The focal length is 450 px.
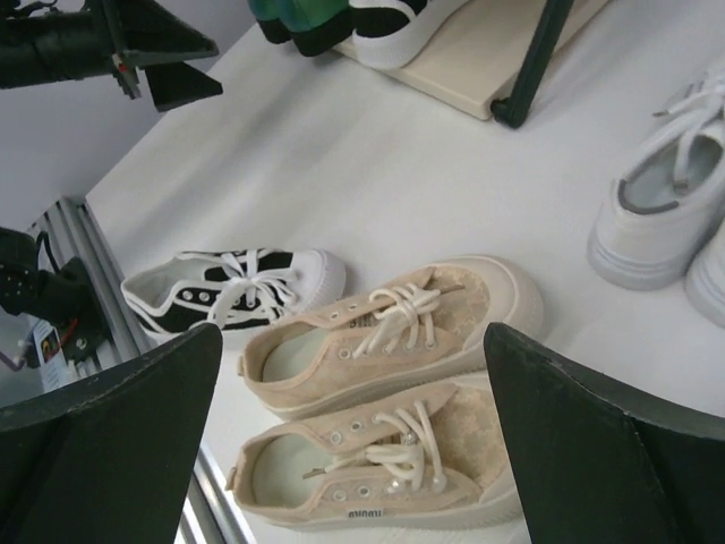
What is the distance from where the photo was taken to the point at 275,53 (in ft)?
2.380

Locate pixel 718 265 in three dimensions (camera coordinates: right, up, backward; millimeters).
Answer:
(221, 6, -272)

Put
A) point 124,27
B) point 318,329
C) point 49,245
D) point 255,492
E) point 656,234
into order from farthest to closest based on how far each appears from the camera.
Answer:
point 49,245, point 124,27, point 318,329, point 255,492, point 656,234

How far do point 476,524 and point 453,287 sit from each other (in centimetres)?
16.1

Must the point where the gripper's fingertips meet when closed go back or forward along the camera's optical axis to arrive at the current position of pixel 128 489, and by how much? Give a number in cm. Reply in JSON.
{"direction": "back", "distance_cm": 5.9}

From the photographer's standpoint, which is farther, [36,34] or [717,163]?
[36,34]

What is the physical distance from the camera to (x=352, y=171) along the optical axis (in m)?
0.523

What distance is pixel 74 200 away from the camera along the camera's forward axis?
829 millimetres

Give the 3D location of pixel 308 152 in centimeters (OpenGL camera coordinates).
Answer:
(-7.0, 16.0, -57.5)

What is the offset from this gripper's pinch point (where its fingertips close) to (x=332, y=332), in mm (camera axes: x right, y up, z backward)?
(-18, -22, -179)

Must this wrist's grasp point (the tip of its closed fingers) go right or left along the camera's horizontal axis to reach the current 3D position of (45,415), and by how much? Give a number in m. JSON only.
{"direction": "left", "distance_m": 0.050}

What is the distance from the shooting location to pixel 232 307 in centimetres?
42.5

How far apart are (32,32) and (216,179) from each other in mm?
267

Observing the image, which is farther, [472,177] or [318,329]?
[472,177]

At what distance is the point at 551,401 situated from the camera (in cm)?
10.0

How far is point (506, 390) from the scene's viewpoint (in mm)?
129

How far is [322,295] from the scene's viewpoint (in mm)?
411

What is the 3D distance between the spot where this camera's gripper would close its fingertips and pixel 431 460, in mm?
170

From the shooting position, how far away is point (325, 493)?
11.10 inches

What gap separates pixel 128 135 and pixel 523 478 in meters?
0.921

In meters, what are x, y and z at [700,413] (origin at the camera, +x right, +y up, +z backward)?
(0.061, -0.025, -0.079)

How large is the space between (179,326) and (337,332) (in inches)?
8.03

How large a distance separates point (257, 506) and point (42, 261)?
2.214 ft

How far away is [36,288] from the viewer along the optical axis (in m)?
0.554

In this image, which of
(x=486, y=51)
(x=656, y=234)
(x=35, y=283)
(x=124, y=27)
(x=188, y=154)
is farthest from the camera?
(x=188, y=154)

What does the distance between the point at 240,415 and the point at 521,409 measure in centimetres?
37.3

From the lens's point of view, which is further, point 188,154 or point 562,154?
point 188,154
